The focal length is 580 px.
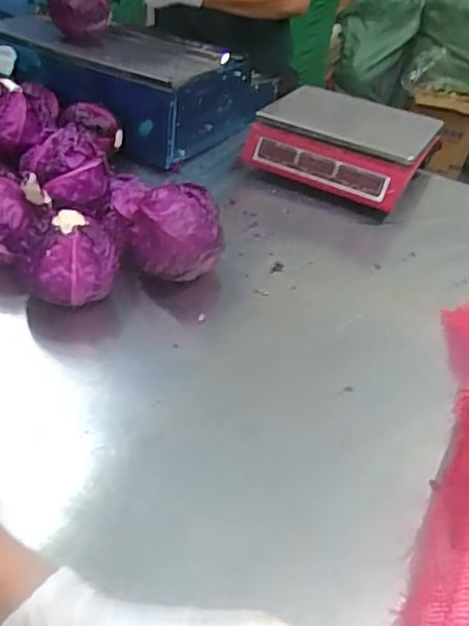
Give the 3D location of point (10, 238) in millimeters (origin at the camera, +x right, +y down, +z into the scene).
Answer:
(-289, -96, 735)

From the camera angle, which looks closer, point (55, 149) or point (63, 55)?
point (55, 149)

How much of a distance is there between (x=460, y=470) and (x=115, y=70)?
0.843 metres

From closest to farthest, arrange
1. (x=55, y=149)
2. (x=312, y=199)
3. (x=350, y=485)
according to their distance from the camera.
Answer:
(x=350, y=485)
(x=55, y=149)
(x=312, y=199)

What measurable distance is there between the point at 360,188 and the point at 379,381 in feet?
1.374

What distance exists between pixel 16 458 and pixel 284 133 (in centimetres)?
71.6

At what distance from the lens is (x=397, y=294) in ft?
2.731

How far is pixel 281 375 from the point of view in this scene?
68.1cm

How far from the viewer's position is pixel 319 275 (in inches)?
33.46

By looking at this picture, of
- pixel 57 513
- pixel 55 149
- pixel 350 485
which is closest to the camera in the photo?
pixel 57 513

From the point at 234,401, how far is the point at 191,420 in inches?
2.13

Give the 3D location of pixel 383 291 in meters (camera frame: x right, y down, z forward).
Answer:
(0.212, -0.032, 0.836)

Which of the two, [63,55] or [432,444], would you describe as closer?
[432,444]

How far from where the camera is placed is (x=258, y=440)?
61.2cm

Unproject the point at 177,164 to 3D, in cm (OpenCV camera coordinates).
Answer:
(-10.6, -27.6, 106.9)

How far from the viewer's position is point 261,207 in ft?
3.380

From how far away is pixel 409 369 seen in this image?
71.0cm

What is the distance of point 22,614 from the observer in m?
0.309

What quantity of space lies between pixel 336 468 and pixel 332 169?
57.9 centimetres

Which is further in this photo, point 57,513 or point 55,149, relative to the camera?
point 55,149

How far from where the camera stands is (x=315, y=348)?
0.726 m

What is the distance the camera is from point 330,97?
45.19 inches

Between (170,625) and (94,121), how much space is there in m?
0.847
